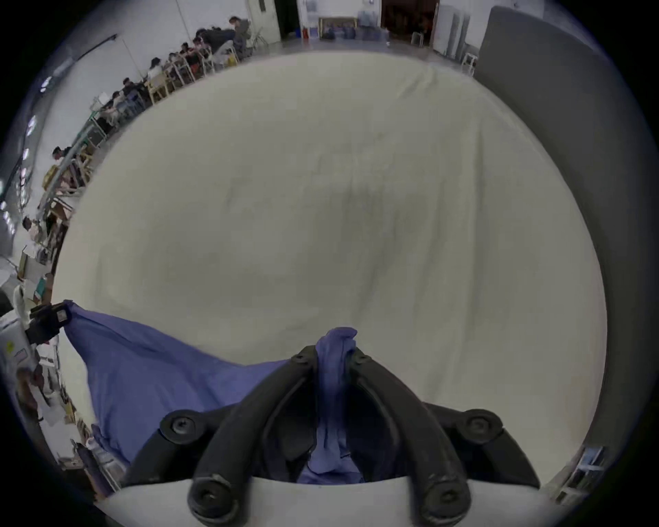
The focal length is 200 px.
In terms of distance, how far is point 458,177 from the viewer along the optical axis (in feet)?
0.842

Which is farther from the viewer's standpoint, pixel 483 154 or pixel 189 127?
pixel 189 127

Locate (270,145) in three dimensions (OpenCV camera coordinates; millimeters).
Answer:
(-94, -188, 266)

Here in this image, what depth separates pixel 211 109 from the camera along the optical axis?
33.8 centimetres

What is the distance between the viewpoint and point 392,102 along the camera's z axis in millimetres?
290

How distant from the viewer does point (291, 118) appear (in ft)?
0.910

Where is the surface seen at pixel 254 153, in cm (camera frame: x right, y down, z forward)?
(-12.2, -17.9, 26.8)

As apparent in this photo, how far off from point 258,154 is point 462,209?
34.0cm

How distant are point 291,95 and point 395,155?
28.0 centimetres

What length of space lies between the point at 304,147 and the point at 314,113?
92mm

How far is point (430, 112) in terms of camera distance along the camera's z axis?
0.279 metres

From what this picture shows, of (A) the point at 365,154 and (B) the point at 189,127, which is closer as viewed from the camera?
(A) the point at 365,154

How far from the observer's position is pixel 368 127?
25.8 cm

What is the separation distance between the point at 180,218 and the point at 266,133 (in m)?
0.208

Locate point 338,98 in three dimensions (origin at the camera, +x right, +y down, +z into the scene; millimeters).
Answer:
(18, -330, 298)

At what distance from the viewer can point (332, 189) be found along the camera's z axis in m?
0.264

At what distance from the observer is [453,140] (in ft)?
0.844

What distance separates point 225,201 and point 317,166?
151 mm

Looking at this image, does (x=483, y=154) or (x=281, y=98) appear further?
(x=281, y=98)

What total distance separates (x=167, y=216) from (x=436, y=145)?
19.13 inches

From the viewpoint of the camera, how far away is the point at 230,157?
0.273 meters
